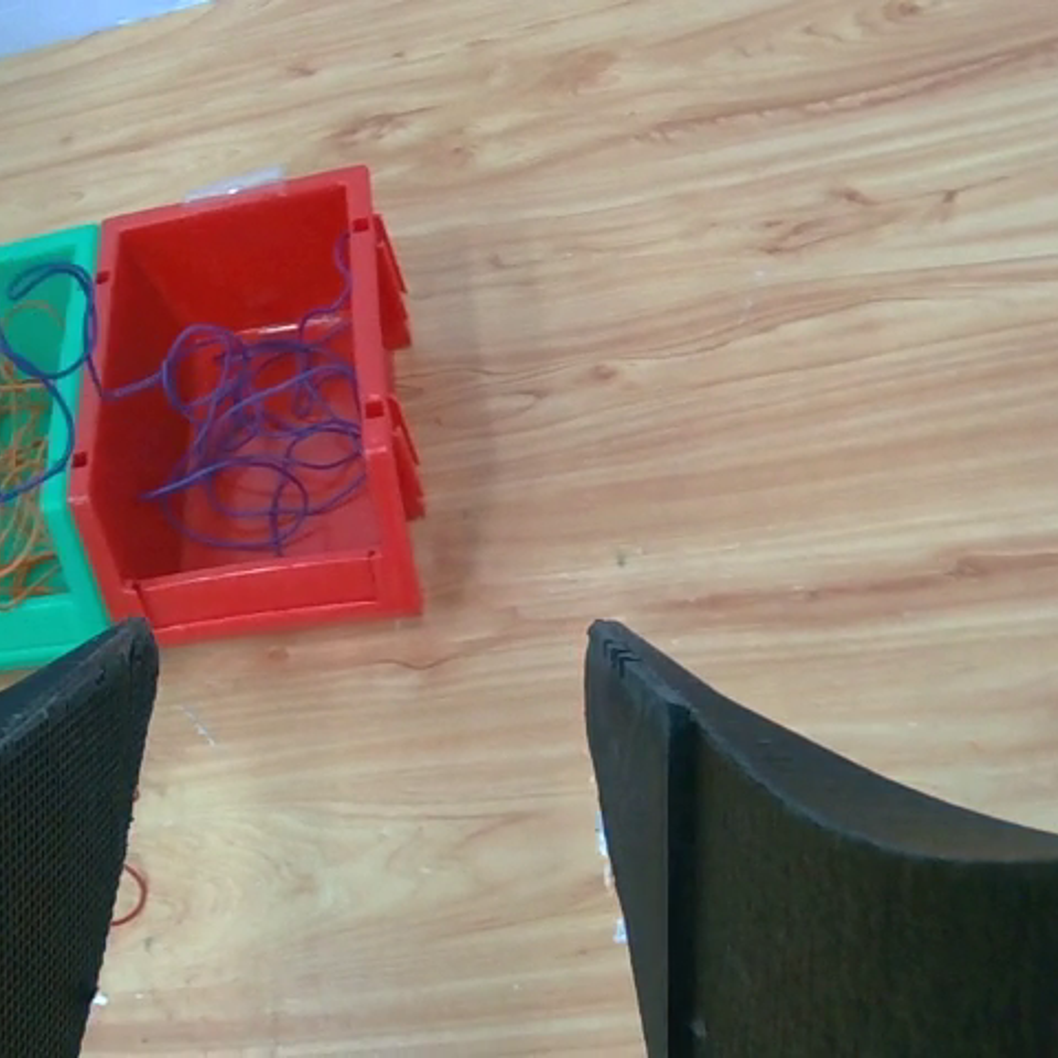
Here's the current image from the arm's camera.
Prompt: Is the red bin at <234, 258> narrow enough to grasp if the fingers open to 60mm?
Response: no

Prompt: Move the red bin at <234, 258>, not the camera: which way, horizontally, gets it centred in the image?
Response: right

